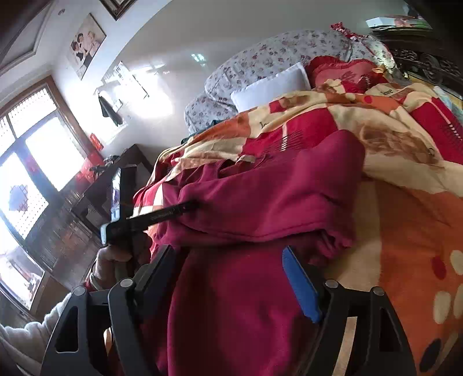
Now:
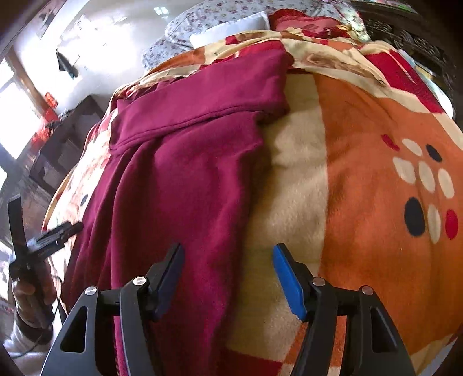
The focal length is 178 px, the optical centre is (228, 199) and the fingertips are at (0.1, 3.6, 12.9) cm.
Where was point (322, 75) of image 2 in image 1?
[385, 183]
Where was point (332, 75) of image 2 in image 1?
[395, 180]
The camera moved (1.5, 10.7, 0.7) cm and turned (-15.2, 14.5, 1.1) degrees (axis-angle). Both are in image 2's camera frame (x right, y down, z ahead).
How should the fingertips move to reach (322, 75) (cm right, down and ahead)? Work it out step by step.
Same point in image 1: (385, 183)
Lens distortion: too large to triangulate
Depth by eye ≈ 18.4 cm
Right of the camera ≈ 13.7 cm
Down from the camera ≈ -18.0 cm
Offset = (right, down, depth) - fingertips = (13.7, -18.0, 18.4) - (0.1, 3.6, 12.9) = (13.6, -21.6, 5.5) cm
Between the fingers? no
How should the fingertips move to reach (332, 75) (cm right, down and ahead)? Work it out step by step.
Same point in image 1: (395, 180)
Lens distortion: too large to triangulate
Depth by eye ≈ 17.9 cm
Right of the camera ≈ 15.3 cm
Down from the camera ≈ -18.1 cm
Offset = (right, down, depth) - fingertips = (15.3, -18.1, 17.9) - (0.1, 3.6, 12.9) = (15.2, -21.7, 5.0) cm
Between the fingers? no
